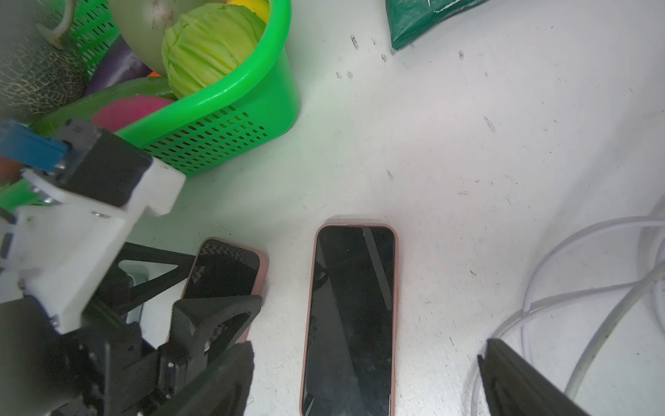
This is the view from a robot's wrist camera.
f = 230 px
| the spot at (x=364, y=168) depth from viewpoint | 8.7 inches |
| distance from camera to the spot at (x=232, y=158) | 9.9 inches |
| measured distance the spot at (x=289, y=280) to the spot at (x=364, y=168) | 4.7 inches |
| the spot at (x=521, y=65) z distance from camera | 8.5 inches |
